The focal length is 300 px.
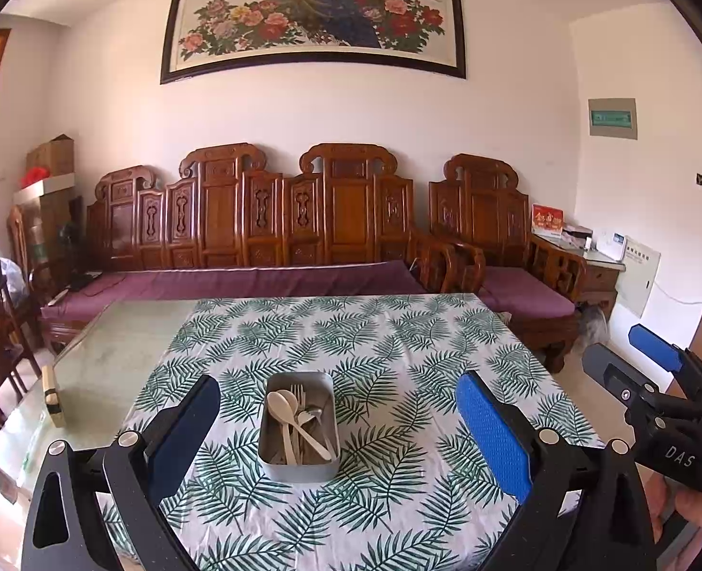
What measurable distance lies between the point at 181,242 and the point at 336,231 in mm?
881

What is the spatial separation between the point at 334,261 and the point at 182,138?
1154 millimetres

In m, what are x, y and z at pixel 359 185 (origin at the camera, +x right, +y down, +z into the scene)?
(0.046, -0.532, 1.501)

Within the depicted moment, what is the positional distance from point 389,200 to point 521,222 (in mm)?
871

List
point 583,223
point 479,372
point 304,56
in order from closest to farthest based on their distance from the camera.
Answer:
1. point 479,372
2. point 304,56
3. point 583,223

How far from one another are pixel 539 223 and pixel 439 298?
4.020 ft

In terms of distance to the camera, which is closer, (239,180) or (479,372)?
(479,372)

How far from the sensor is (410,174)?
1.55 meters

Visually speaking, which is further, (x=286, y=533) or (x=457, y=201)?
(x=457, y=201)

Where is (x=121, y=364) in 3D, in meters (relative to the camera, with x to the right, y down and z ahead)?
(-0.577, 0.197, 0.556)

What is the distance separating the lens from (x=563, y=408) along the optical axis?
481 millimetres

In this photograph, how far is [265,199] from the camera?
1.47 meters

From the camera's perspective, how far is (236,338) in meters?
0.71

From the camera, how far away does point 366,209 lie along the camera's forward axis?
1.53 metres

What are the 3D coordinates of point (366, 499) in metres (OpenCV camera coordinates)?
(0.026, 0.310, 0.345)

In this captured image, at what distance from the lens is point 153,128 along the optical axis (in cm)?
127.7

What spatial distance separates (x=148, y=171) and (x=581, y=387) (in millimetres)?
2723

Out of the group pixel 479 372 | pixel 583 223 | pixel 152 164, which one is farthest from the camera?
pixel 583 223

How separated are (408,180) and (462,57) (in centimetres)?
90.0

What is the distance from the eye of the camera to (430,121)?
144.6cm

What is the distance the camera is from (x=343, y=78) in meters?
1.32

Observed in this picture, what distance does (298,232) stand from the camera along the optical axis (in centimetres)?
151.4

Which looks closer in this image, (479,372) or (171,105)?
(479,372)
